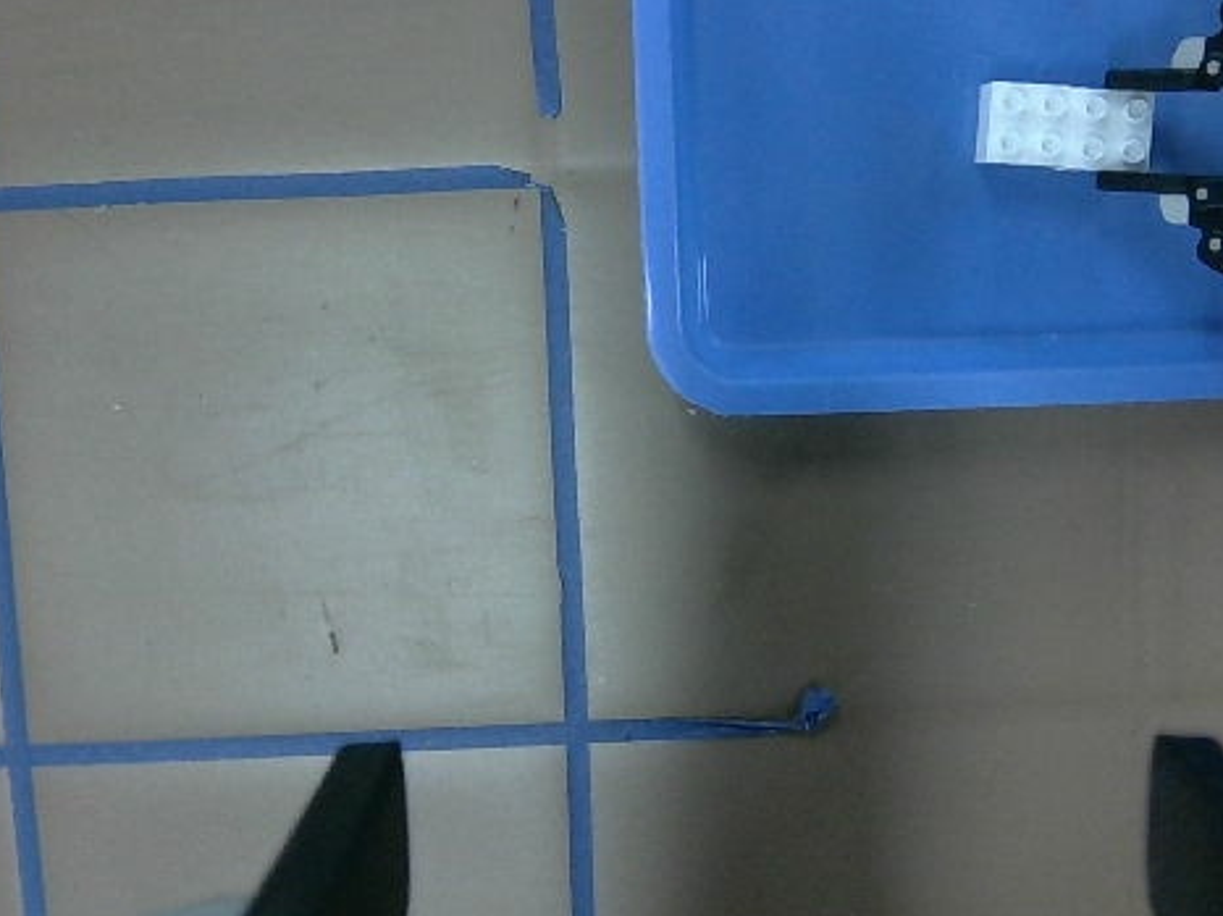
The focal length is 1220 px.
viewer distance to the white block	0.481 m
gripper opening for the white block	0.032 m
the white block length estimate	0.068 m
